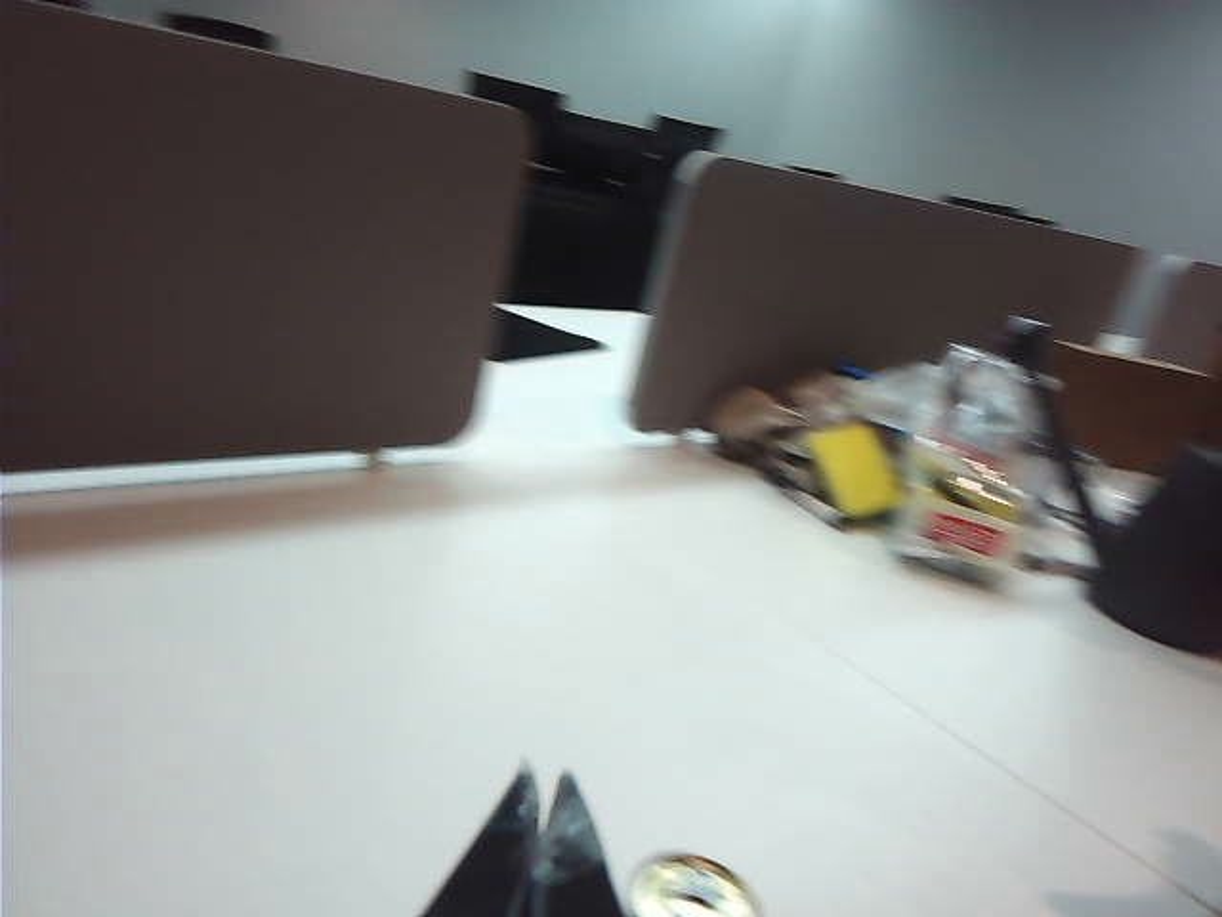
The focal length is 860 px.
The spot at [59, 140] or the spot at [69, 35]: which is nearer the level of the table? The spot at [59, 140].
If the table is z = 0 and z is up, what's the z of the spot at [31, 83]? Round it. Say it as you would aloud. Twelve inches.
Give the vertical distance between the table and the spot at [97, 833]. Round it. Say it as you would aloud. Zero inches.
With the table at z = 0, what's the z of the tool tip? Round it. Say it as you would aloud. Ten inches.
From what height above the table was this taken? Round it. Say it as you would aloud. Thirteen inches.
